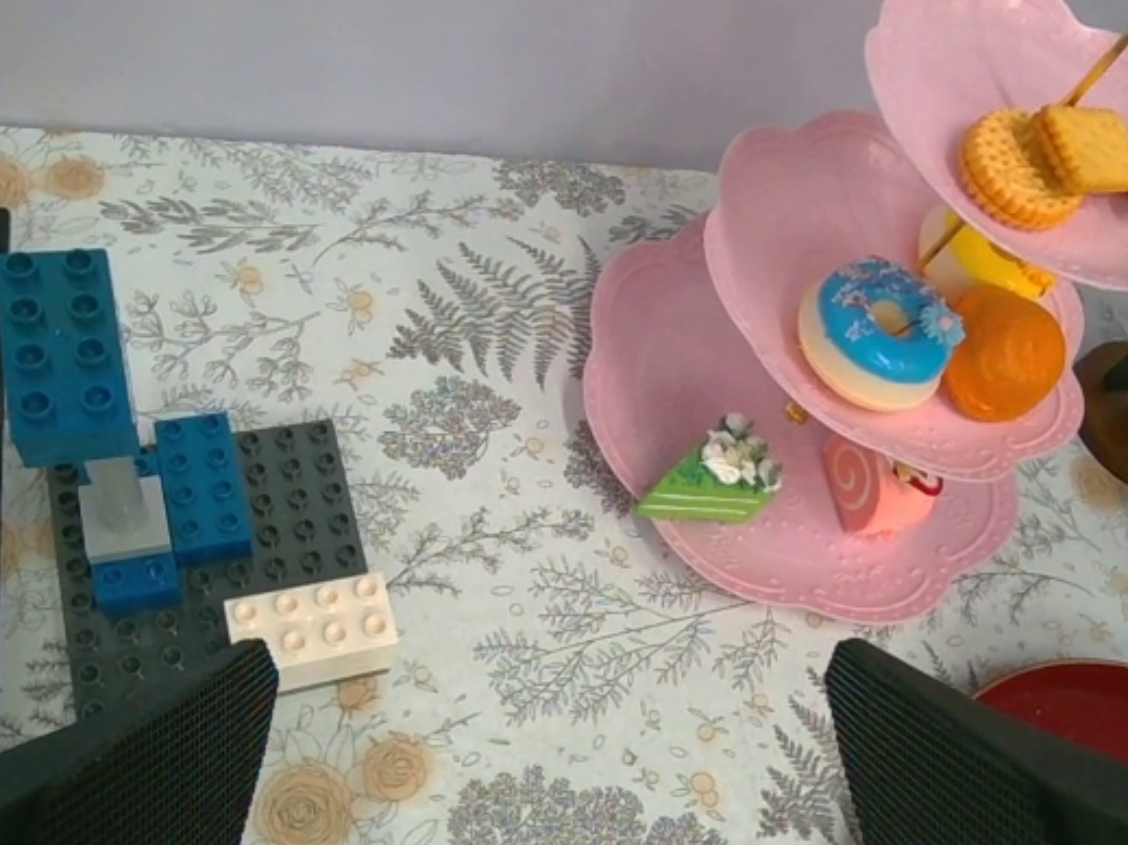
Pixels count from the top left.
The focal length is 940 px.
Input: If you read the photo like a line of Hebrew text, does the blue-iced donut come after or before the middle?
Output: before
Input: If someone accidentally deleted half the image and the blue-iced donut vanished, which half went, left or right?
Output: right
